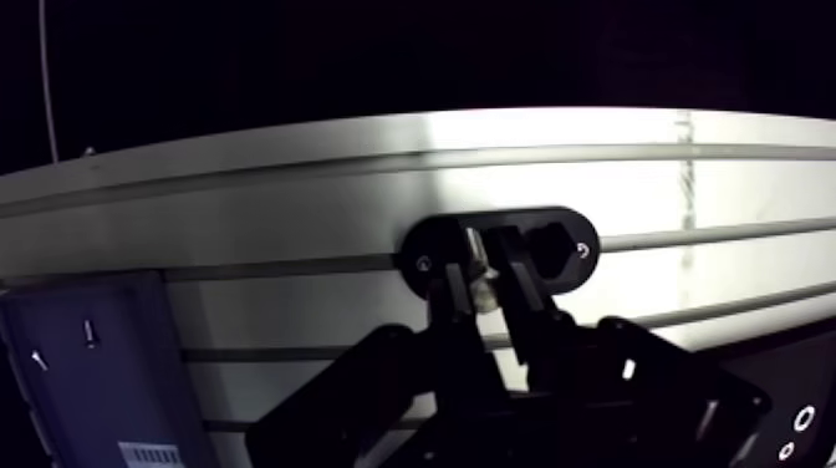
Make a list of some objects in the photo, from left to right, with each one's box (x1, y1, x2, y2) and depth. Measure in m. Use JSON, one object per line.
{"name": "black plastic panel", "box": [0, 273, 216, 468], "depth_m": 0.254}
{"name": "small metal screw", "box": [83, 320, 98, 349], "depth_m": 0.245}
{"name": "black oval plate", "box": [394, 207, 601, 299], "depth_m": 0.236}

